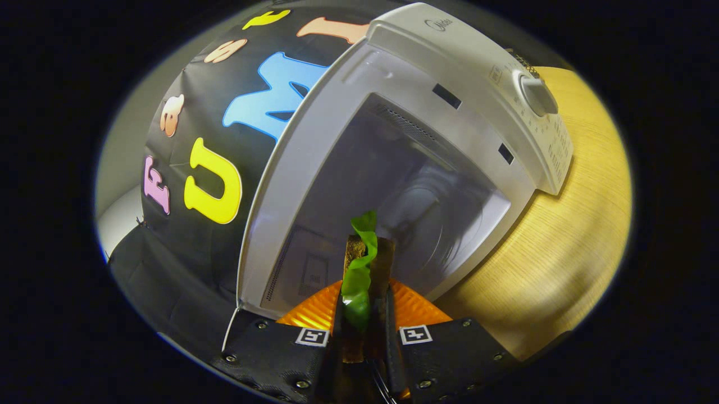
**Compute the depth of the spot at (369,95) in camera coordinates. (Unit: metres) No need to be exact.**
0.09

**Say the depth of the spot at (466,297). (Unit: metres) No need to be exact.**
0.18

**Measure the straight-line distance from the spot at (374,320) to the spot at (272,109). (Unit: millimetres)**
587

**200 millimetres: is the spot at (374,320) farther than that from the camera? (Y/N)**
N

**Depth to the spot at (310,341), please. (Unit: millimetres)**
54

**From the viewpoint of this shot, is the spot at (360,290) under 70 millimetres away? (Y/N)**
N

